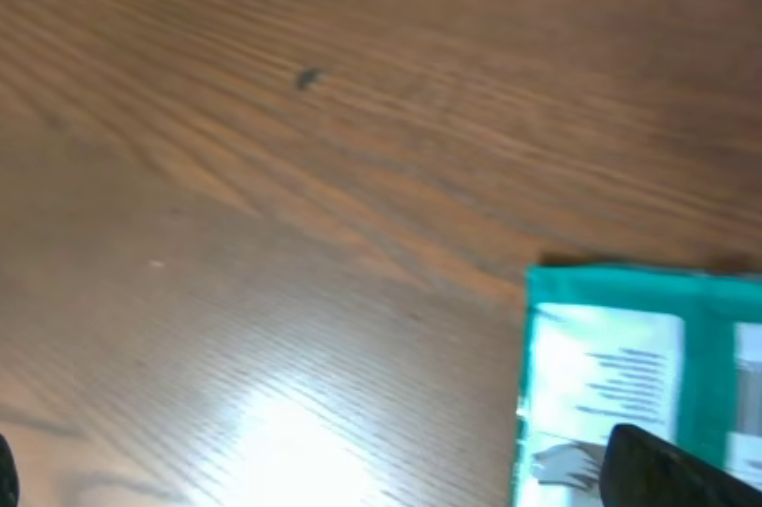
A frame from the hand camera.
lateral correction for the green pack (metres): 0.181 right
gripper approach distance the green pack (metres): 0.136
